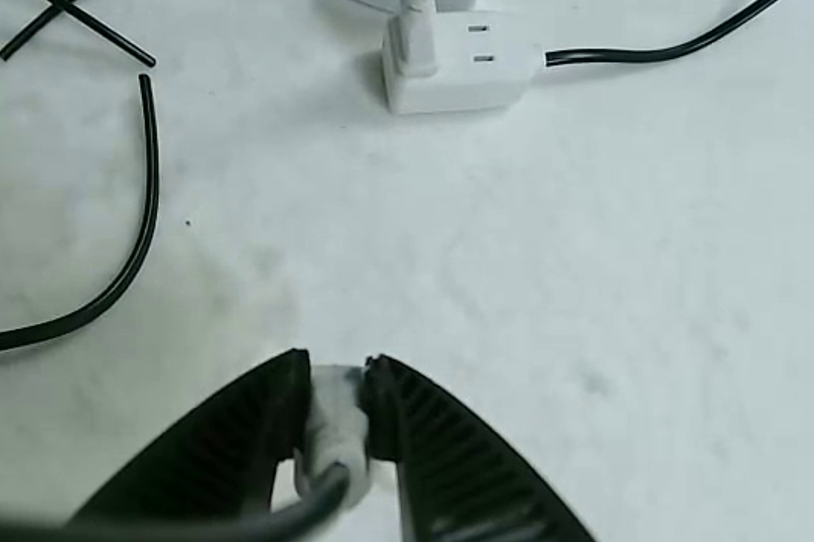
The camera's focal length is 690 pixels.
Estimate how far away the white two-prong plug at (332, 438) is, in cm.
12.0
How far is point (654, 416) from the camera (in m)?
0.220
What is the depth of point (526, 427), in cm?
21.5
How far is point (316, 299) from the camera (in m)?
0.222
